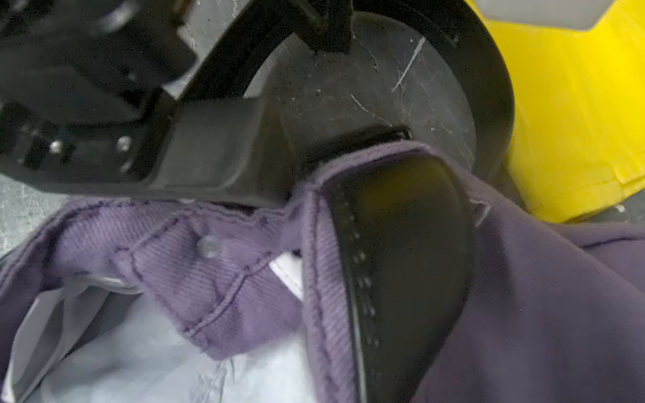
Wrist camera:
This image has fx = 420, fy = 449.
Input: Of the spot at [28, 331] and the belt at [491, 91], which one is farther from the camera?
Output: belt at [491, 91]
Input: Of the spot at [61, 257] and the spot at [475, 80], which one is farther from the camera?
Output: spot at [475, 80]
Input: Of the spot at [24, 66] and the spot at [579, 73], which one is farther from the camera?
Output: spot at [579, 73]
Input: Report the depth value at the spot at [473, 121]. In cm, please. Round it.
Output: 22
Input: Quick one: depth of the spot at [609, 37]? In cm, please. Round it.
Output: 24
